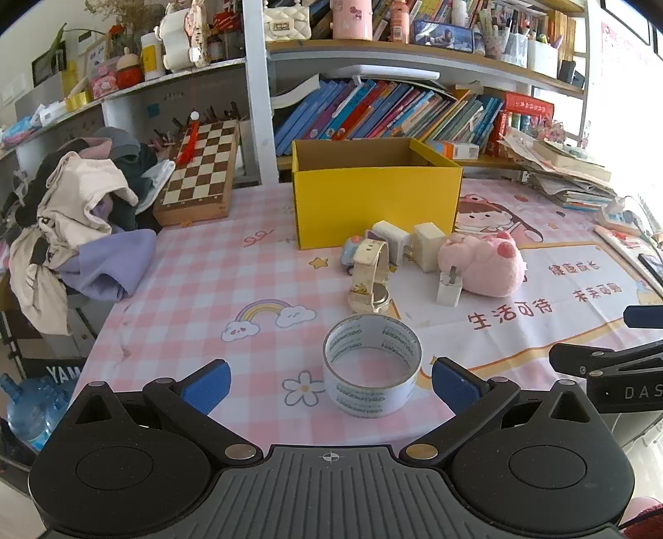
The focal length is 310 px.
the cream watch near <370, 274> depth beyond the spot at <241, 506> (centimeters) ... 24.3
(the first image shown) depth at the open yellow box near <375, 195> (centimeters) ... 40.0
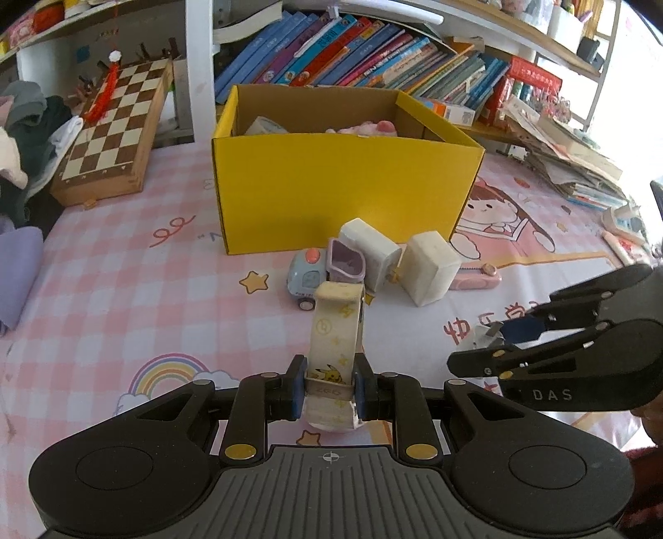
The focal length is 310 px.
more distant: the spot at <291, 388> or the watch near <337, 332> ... watch near <337, 332>
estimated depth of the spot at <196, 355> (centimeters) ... 21.0
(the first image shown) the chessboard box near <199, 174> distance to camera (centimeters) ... 53.9
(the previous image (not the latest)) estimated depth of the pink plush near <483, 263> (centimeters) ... 31.6
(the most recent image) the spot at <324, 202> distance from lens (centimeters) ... 25.7
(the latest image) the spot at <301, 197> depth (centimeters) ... 24.9
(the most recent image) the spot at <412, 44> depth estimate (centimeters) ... 45.5
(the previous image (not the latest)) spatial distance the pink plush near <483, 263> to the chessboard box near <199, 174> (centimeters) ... 52.0
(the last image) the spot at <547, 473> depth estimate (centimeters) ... 4.4
